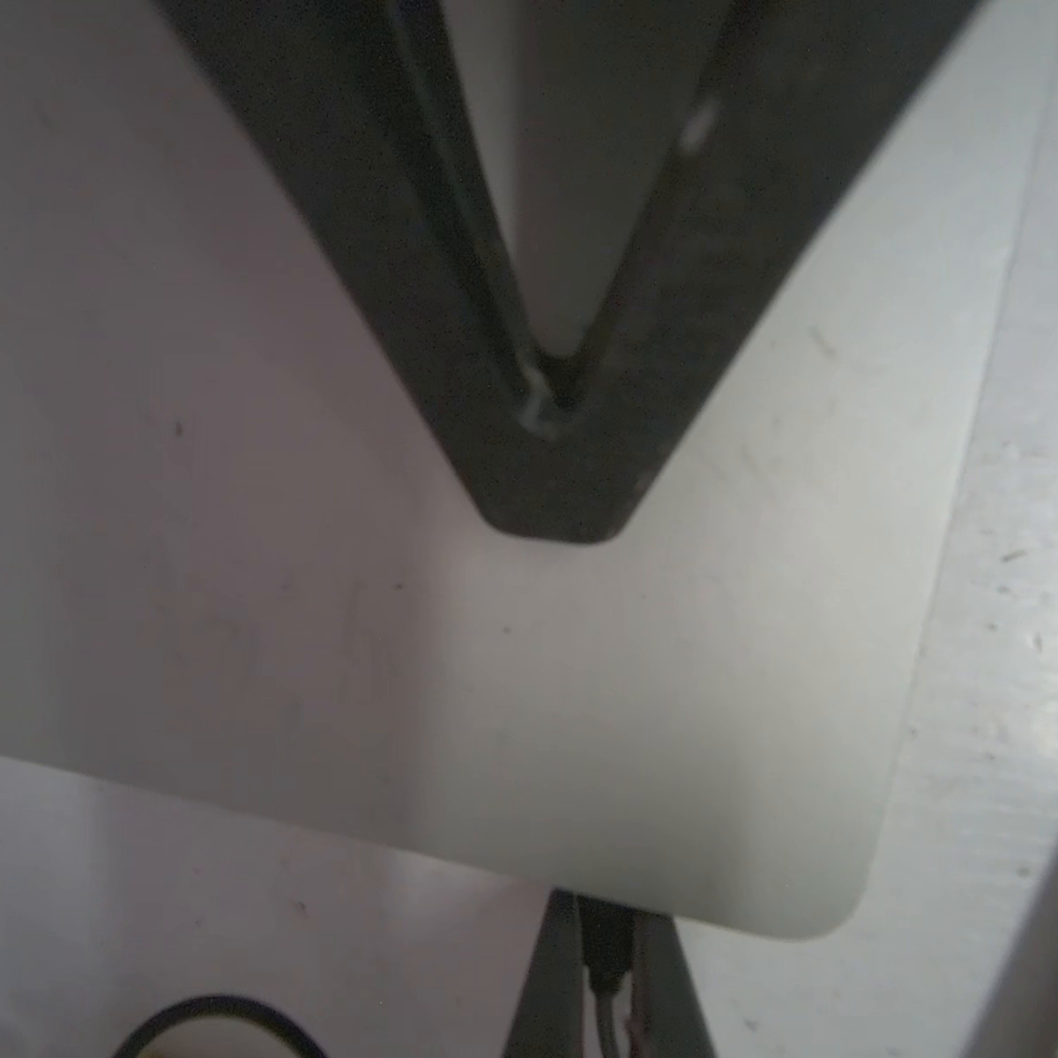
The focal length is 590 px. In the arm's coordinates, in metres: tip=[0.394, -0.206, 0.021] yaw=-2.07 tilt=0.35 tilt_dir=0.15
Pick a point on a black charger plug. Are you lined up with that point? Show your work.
Black charger plug: pixel (603, 944)
Spot straight below the gripper: (567, 877)
Offset right in the image ≈ 0.007 m
Offset up in the image ≈ -0.006 m
Image right, in the arm's axes = (cos(yaw), sin(yaw)) = (cos(-2.07), sin(-2.07)) = (-0.479, -0.878)
Image up, in the arm's axes = (-sin(yaw), cos(yaw)) = (0.878, -0.479)
Move = offset right × image right + offset up × image up = 0.007 × (-0.479, -0.878) + (-0.006) × (0.878, -0.479) = (-0.009, -0.003) m
New position = tip + move = (0.394, -0.206) + (-0.009, -0.003) = (0.385, -0.209) m
Distance to move = √((-0.009)² + (-0.003)²) = 0.009 m
Lined up (within 0.02 m)? 0.009 < 0.02, so yes
